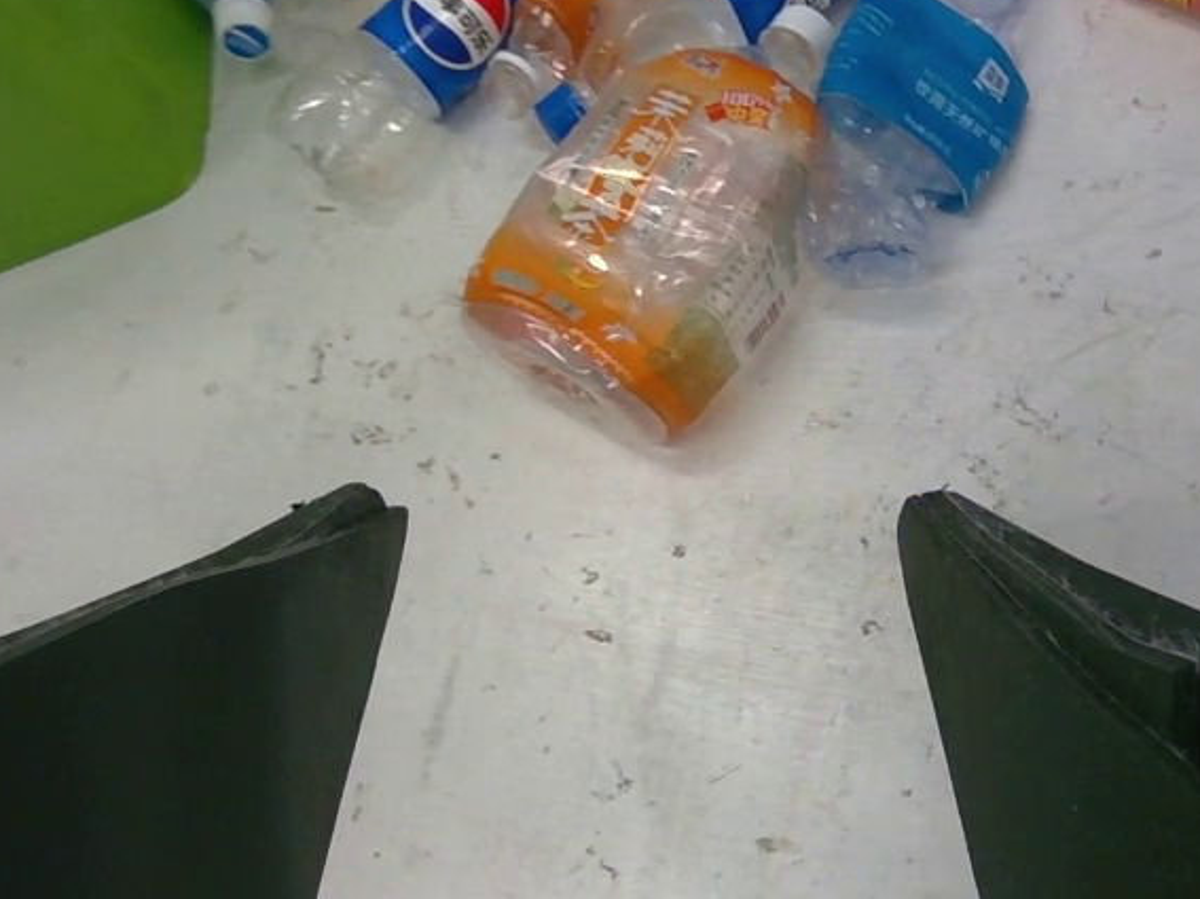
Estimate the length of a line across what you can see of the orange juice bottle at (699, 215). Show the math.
Physical size: about 10.5 cm
Edge pixels: (582, 123), (792, 288)
Size in the image = sqrt((792 - 582)^2 + (288 - 123)^2) = 267 px
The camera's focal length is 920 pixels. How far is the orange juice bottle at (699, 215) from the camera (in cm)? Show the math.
Distance from the camera = focal length * physical size / size in the image = 920 * 10.5 / 267 = 36.2 cm
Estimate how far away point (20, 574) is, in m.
0.441
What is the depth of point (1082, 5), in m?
0.411
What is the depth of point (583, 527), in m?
0.375
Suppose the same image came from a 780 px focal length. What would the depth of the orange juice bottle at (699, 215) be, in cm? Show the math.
Distance from the camera = focal length * physical size / size in the image = 780 * 10.5 / 267 = 30.7 cm
